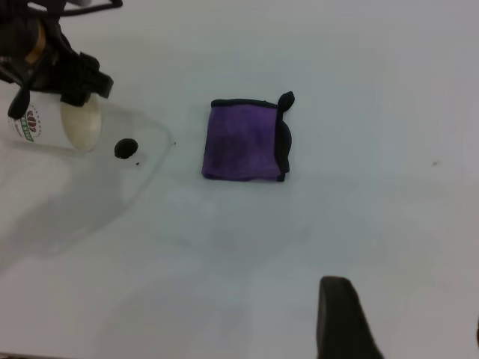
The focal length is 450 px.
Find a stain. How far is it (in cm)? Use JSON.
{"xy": [126, 148], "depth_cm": 61.0}
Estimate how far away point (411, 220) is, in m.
0.523
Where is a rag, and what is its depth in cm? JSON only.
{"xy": [243, 140], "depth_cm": 58.6}
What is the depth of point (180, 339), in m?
0.473
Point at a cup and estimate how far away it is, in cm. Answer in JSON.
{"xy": [52, 123], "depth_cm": 57.3}
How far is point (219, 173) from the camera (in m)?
0.568
